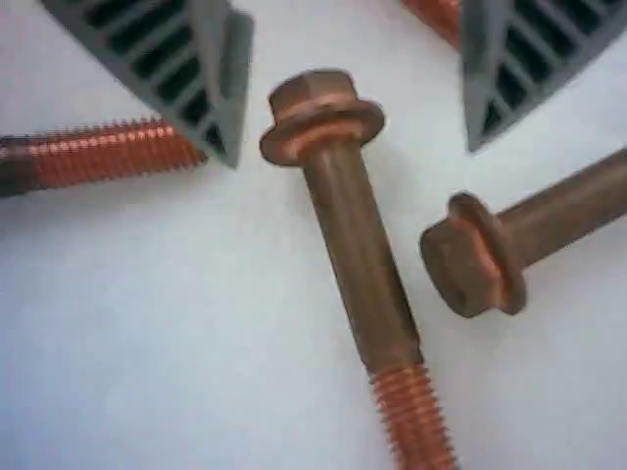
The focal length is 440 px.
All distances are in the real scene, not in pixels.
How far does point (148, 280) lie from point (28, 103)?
2.79 inches

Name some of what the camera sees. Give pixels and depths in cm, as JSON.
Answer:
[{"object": "paper", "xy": [147, 343], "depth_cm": 17.1}]

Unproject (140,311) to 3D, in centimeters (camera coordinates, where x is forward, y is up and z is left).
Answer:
(16.8, -2.9, 6.5)

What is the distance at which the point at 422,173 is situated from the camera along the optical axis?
0.149 metres

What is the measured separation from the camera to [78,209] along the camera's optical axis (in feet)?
0.512

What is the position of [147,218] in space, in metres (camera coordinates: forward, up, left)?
(0.158, 0.006, 0.059)

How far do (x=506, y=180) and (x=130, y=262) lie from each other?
136mm

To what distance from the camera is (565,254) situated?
0.514ft

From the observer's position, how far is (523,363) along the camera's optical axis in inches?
6.84

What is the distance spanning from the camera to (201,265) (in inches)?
6.43

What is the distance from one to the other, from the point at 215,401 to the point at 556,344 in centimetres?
13.5

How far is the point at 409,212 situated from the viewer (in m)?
0.153

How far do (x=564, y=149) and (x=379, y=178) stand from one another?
6.0 centimetres

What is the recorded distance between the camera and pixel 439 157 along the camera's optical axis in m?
0.147

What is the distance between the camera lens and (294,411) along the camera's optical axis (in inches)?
7.06
